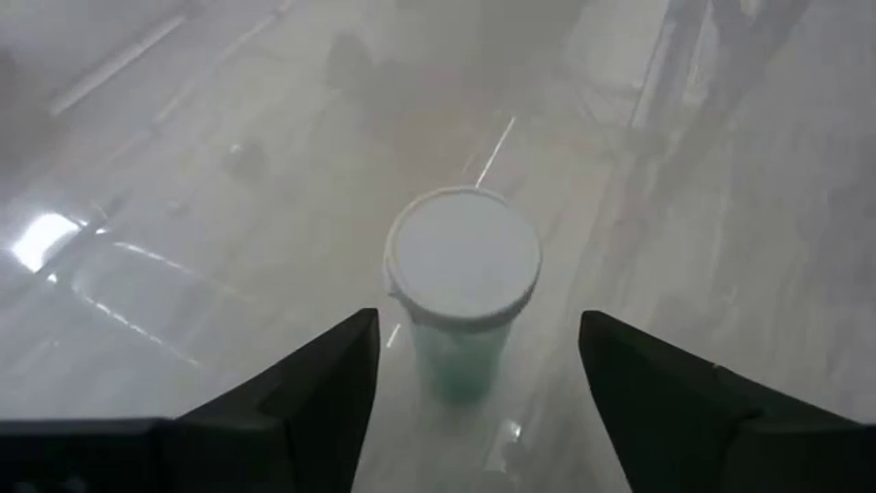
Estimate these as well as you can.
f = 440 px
**Could you tell me how far to the left or right the bottle at column 460, row 296 is from the fingers in metres?**
Left: 0.007 metres

